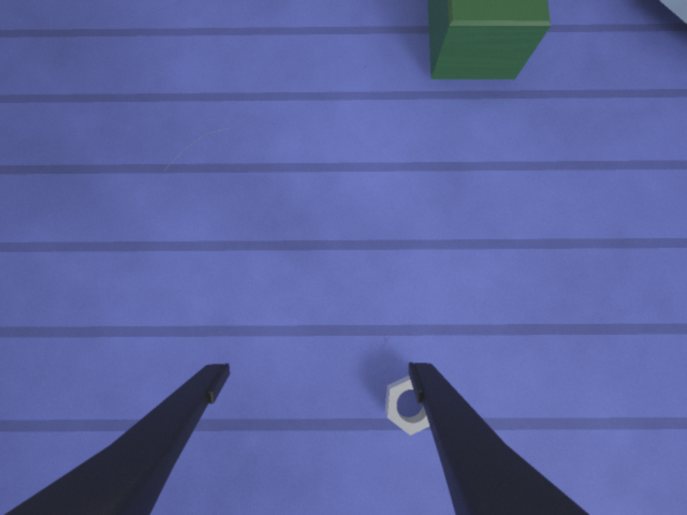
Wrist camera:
* **the nut at <391, 411> camera range:** 14.6 cm.
* **closest between point <578, 116> and point <340, 489>:** Point <340, 489>.
* **true distance point <394, 23> to the nut at <391, 411>:** 19.5 cm.
* **point <605, 8> vs point <16, 367> nearer camera:** Point <16, 367>.
* **point <394, 23> depth estimate:** 19.5 cm.
* **straight-line distance point <605, 8> to point <673, 162>:** 9.3 cm.
* **point <673, 162> distance from lens:** 17.8 cm.
* **camera-to-point <640, 20> distance:** 19.5 cm.
